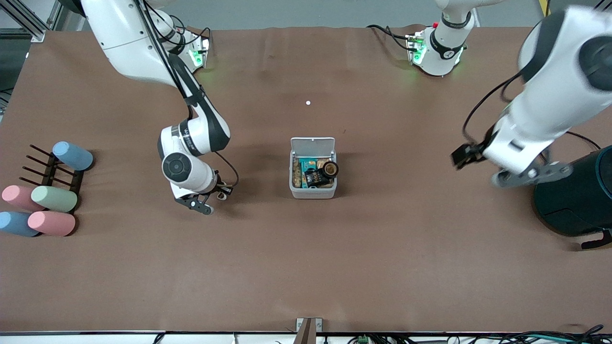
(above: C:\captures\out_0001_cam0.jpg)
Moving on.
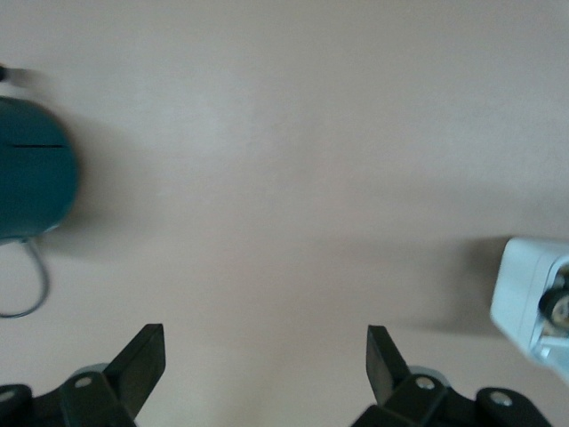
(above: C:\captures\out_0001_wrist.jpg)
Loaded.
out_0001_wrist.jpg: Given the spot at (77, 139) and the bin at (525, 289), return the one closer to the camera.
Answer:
the bin at (525, 289)
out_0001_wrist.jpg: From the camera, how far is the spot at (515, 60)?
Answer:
48.1 centimetres
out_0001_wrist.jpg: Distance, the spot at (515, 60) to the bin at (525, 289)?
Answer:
31.7 centimetres
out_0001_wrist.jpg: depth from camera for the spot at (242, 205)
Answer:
55.6 centimetres
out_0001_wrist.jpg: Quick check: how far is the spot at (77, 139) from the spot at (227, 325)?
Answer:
39.8 centimetres
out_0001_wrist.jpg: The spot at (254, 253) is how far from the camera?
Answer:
57.0 centimetres
